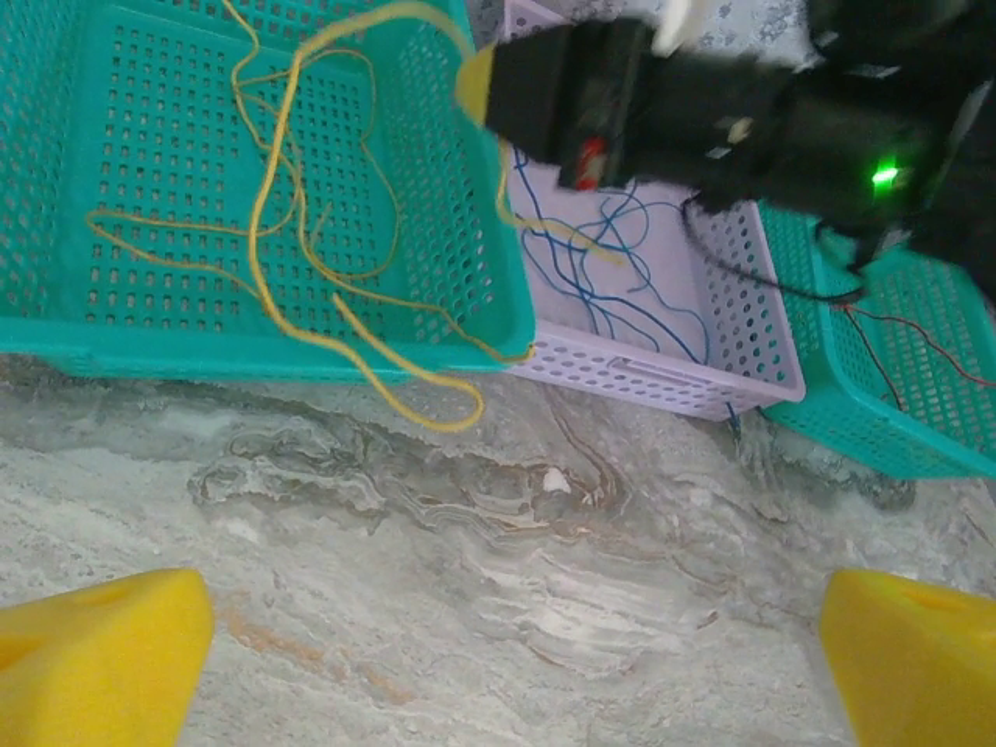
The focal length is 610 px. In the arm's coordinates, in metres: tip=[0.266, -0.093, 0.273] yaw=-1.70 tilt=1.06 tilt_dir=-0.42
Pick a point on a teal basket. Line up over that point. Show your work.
Teal basket: at (119, 120)
Spot straight below the gripper: (269, 695)
Error right in the picture ≈ -0.156 m
Error up in the picture ≈ 0.314 m
Picture right, in the arm's axes = (cos(yaw), sin(yaw)) = (cos(-1.70), sin(-1.70)) = (-0.129, -0.992)
Picture up, in the arm's axes = (-sin(yaw), cos(yaw)) = (0.992, -0.129)
Move = error right · picture right + error up · picture up = -0.156 · (-0.129, -0.992) + 0.314 · (0.992, -0.129) = (0.332, 0.114) m
Target = tip + move = (0.266, -0.093) + (0.332, 0.114) = (0.598, 0.021) m
Distance to move = √(0.332² + 0.114²) = 0.351 m
Lined up already (within 0.02 m)? 0.351 ≥ 0.02, so no
